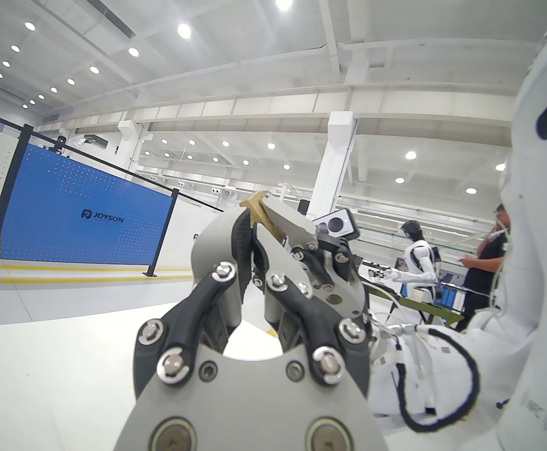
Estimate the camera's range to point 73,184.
around 1.64 m
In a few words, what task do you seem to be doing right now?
Possibly gripping a small yellowish piece
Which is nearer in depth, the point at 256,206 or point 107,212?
the point at 256,206
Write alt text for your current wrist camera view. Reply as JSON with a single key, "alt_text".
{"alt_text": "A robot gripper with grey and black fingers in a bright white industrial hall, with a blue panel on the left and a white humanoid robot and a person on the right."}
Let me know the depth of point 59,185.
around 1.56 m
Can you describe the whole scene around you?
My gripper's grey and black fingers fill the lower middle of the view, with a yellowish piece near their tips. Beyond them is a large, bright hall with a white ceiling, many round lights and a blue panel in a dark frame on the left. On the right are white robot parts, a white humanoid robot with a black head and a person in dark clothing.
